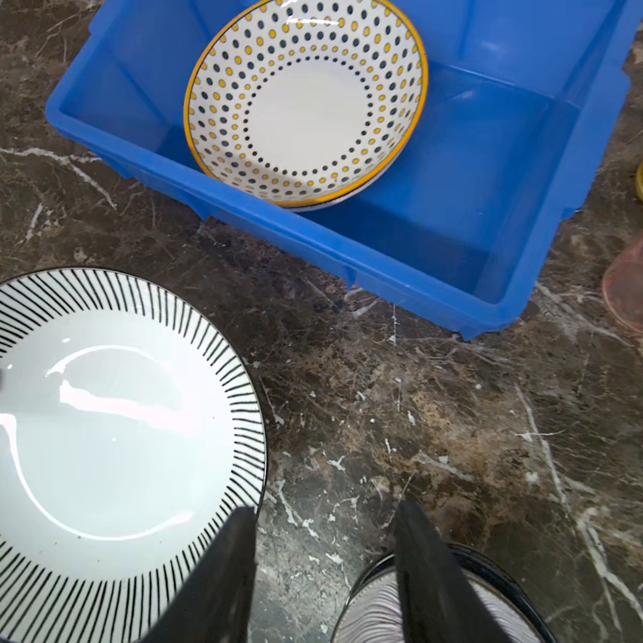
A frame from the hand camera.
**do i go right to grab the striped plate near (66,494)? Return a boolean.**
False

**Tool tip moves 20 centimeters along its heading. Still short of the striped plate afterwards? Return a boolean.**
False

